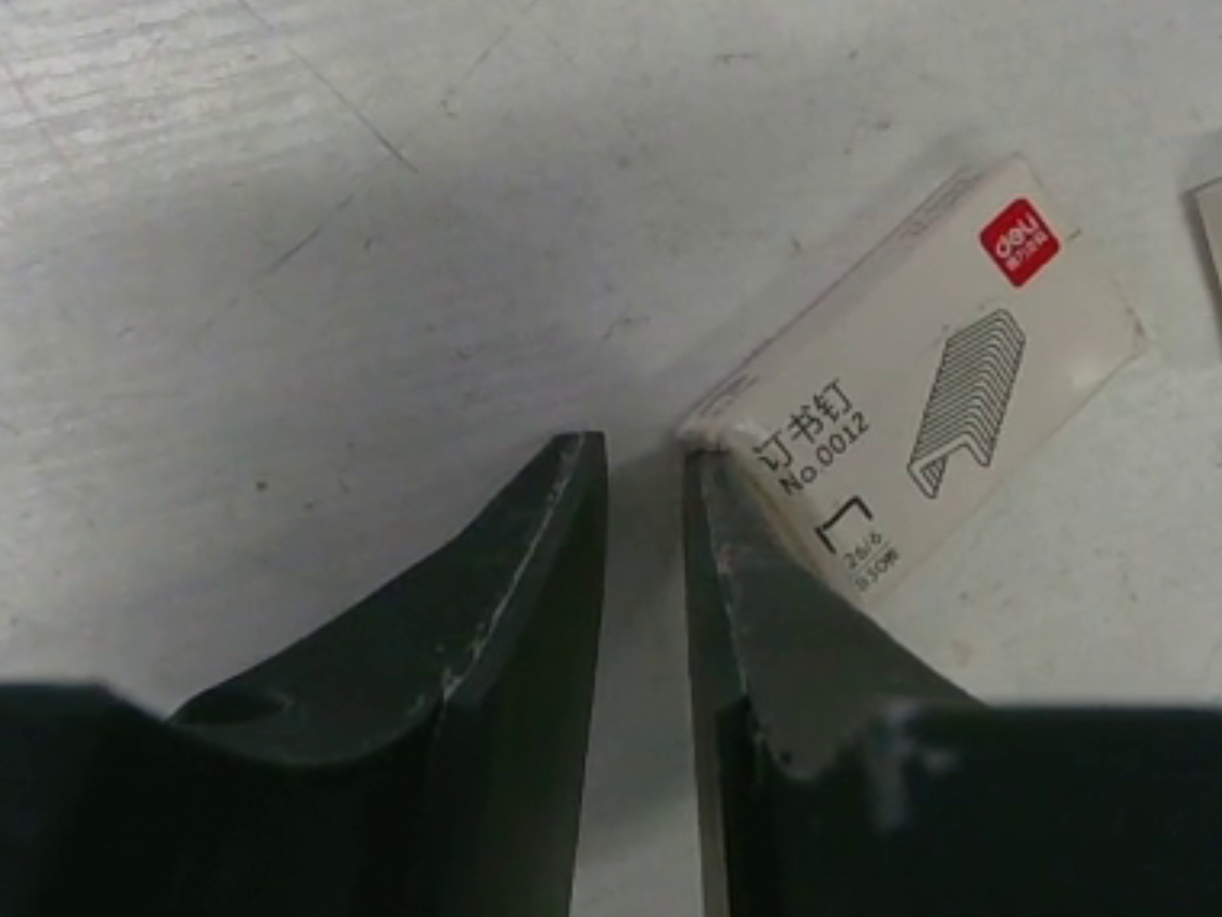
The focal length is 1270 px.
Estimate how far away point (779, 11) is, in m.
0.157
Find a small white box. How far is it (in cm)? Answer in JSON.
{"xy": [940, 361], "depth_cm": 15.1}
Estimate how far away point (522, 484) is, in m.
0.127
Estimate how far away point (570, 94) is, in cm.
14.8
